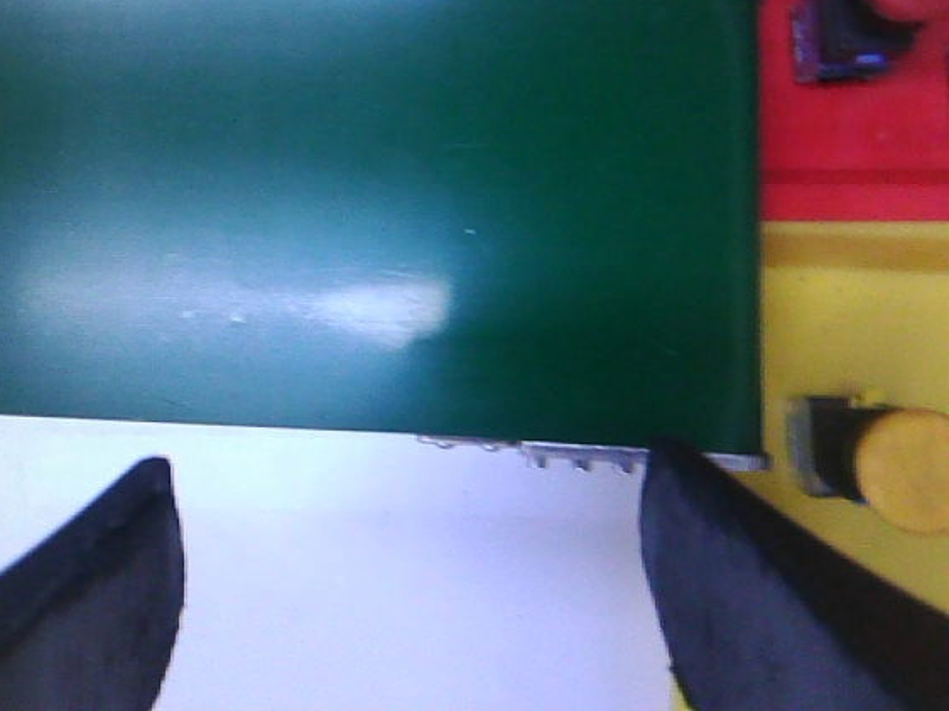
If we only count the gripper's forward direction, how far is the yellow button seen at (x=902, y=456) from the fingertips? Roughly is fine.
Around 12 cm forward.
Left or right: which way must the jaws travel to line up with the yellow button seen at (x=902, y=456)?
Should be right.
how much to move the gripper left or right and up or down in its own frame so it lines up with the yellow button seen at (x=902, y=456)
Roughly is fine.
Shift 15 cm right and 7 cm down.
